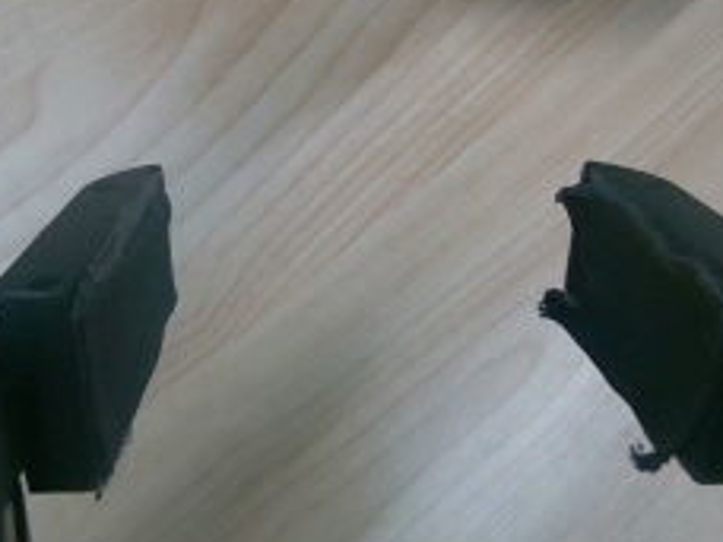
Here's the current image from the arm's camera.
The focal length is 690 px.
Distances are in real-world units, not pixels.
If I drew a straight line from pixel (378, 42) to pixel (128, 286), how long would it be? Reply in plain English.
My estimate is 0.122 m.
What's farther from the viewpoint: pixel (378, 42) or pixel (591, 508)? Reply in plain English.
I think pixel (378, 42).
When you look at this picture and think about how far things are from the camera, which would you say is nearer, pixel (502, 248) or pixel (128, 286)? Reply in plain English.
Pixel (128, 286) is in front.
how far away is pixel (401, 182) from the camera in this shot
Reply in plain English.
It's 0.175 m away.
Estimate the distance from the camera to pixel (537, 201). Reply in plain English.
Looks like 0.180 m.
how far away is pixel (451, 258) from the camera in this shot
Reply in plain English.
0.172 m, roughly.
